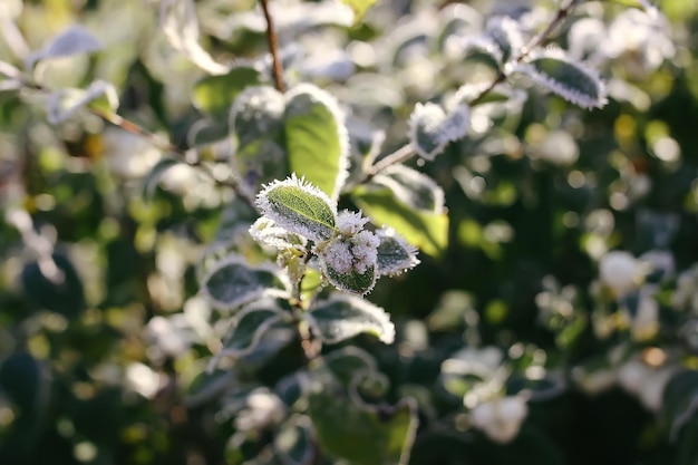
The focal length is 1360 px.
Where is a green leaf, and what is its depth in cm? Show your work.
Position in the image: (317, 138)
Endpoints: (302, 85), (332, 199)
Size in pixels = √((332 − 302)² + (199 − 85)²) = 118 px
Physical size ≈ 2.9 cm
Distance from the camera = focal length × physical size ÷ size in pixels = 1360 × 2.9 ÷ 118 = 33.4 cm
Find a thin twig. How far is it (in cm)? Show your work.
Position in the image: (391, 160)
Endpoints: (366, 175), (414, 147)
Size in pixels = √((414 − 366)² + (175 − 147)²) = 56 px
Physical size ≈ 1.5 cm
Distance from the camera = focal length × physical size ÷ size in pixels = 1360 × 1.5 ÷ 56 = 36.4 cm
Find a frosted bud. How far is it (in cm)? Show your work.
Position in the image: (351, 252)
Endpoints: (322, 259), (379, 243)
Size in pixels = √((379 − 322)² + (259 − 243)²) = 59 px
Physical size ≈ 1.2 cm
Distance from the camera = focal length × physical size ÷ size in pixels = 1360 × 1.2 ÷ 59 = 27.7 cm
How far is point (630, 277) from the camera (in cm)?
43.7
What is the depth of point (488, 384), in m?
0.417
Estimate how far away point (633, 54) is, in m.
0.471
